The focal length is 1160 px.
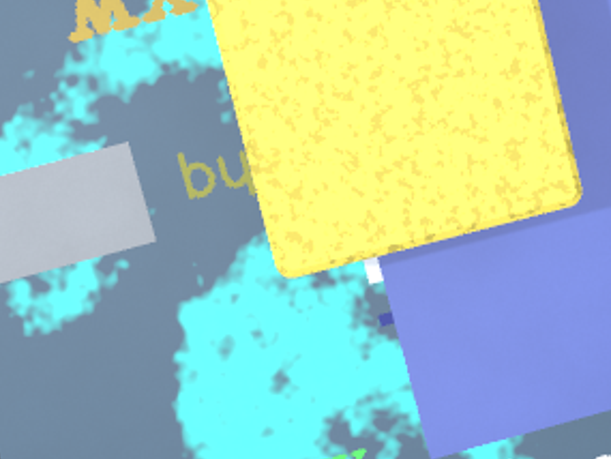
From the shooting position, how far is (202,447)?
289 millimetres

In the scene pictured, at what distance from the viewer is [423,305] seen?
287mm

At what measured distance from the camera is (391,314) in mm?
287

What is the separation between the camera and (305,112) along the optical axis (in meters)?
0.256
